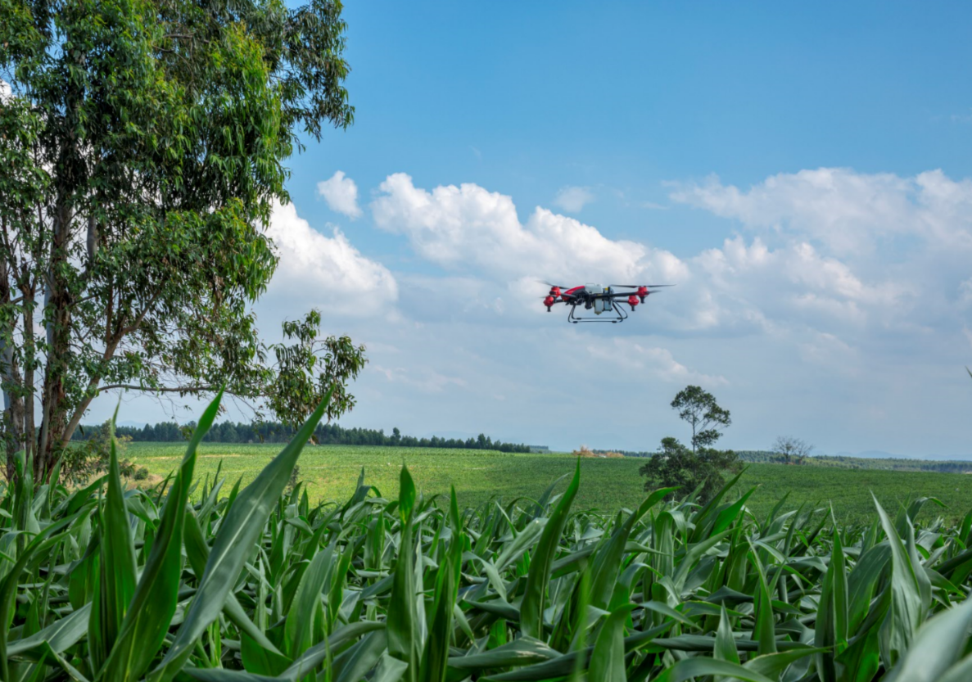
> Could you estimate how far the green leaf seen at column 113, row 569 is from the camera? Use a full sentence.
Seen from the camera, the green leaf seen at column 113, row 569 lies at a depth of 1.89 metres.
